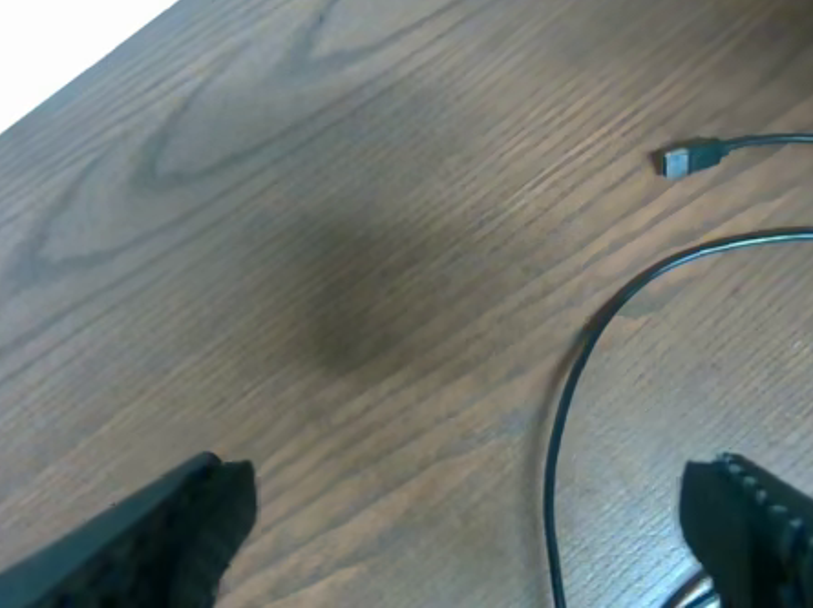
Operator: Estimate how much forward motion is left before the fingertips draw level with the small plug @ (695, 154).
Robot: 23 centimetres.
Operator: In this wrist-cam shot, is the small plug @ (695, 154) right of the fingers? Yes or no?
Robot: Yes.
